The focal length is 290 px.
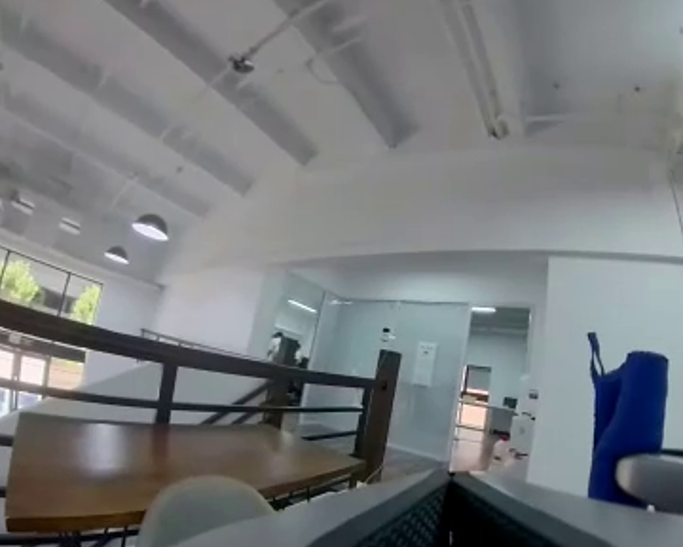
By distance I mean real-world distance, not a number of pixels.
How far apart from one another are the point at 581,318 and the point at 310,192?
342.7cm

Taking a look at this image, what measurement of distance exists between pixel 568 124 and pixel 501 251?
141.7 cm

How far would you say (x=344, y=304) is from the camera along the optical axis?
5425 millimetres

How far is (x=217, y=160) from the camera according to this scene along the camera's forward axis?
4655 mm

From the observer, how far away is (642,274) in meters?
1.22

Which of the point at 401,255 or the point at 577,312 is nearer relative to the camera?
the point at 577,312

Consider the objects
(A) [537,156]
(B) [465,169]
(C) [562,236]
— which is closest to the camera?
(C) [562,236]

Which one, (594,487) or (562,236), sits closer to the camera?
(594,487)

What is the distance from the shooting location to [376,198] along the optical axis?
3.06 metres

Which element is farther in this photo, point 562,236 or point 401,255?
point 401,255

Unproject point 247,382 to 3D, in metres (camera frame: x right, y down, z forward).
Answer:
(-0.982, 1.044, 2.831)

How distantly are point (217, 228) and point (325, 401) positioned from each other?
3624 mm

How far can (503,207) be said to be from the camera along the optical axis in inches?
81.63

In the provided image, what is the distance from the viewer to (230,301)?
14.469 feet

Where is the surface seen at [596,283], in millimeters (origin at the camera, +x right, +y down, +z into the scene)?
(1664, -7, 1419)

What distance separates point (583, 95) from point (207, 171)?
489.6 cm

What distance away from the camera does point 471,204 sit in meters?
2.29

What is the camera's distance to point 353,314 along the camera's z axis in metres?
5.18

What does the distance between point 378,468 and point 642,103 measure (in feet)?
12.39

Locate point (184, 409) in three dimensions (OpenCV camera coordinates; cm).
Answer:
(-67.7, 51.6, 111.2)

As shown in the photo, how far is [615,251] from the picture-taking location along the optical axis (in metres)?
1.36

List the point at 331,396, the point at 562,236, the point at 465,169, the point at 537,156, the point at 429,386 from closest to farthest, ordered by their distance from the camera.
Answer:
the point at 562,236, the point at 537,156, the point at 465,169, the point at 429,386, the point at 331,396

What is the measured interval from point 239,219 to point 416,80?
3.47 metres
